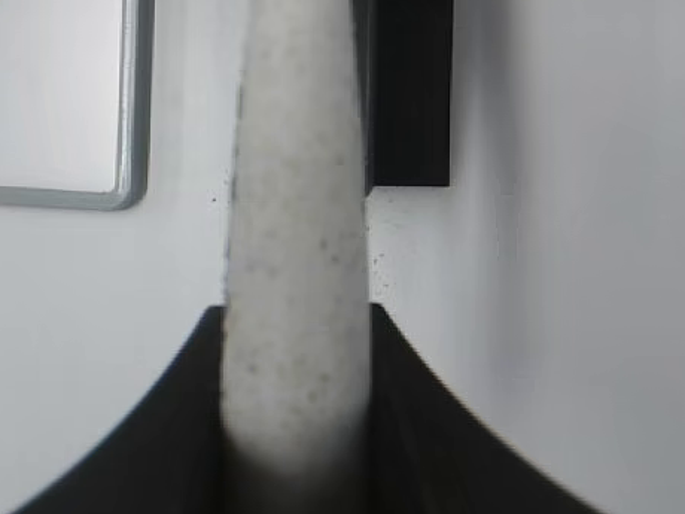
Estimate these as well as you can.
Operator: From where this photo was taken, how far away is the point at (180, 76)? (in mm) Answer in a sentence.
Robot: From where the picture was taken, the point at (180, 76) is about 306 millimetres away.
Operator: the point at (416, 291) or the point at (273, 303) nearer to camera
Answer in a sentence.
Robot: Of the point at (416, 291) and the point at (273, 303), the one in front from the camera's view is the point at (273, 303).
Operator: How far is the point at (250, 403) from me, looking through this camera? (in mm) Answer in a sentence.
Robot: In this image, the depth of the point at (250, 403) is roughly 84 millimetres.
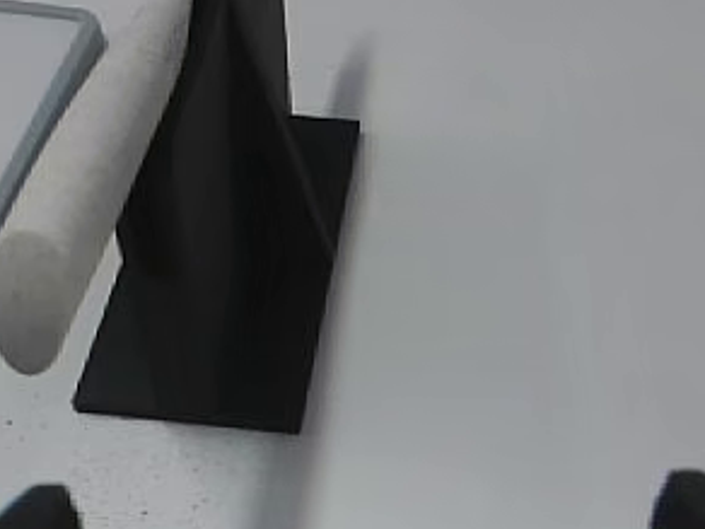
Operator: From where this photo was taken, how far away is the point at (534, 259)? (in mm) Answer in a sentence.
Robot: From where the picture was taken, the point at (534, 259) is about 456 millimetres away.
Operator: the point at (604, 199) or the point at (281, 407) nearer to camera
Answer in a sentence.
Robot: Of the point at (604, 199) and the point at (281, 407), the one in front from the camera's view is the point at (281, 407).
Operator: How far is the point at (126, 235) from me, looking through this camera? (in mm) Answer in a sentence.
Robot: In this image, the depth of the point at (126, 235) is roughly 340 millimetres.
